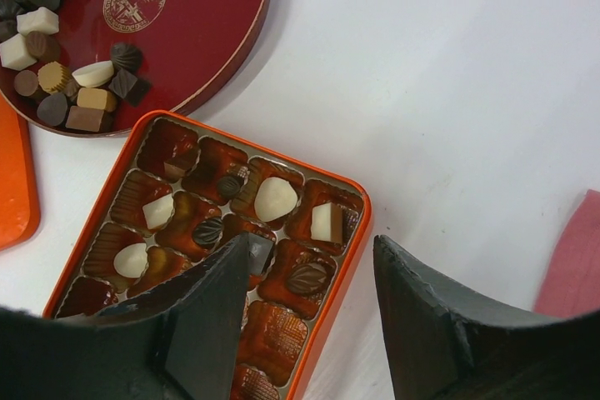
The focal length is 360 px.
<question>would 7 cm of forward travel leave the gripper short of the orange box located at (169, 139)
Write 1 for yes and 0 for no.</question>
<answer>1</answer>
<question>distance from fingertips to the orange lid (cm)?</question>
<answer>35.6</answer>
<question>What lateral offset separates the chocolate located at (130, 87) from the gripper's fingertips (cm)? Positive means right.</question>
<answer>-16.1</answer>
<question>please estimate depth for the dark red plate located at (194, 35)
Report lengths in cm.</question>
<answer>33.2</answer>
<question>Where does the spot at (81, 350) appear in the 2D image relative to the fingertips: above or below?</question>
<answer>below</answer>
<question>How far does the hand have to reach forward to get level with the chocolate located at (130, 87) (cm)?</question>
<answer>19.6</answer>
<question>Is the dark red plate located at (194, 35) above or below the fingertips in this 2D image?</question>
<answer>above</answer>
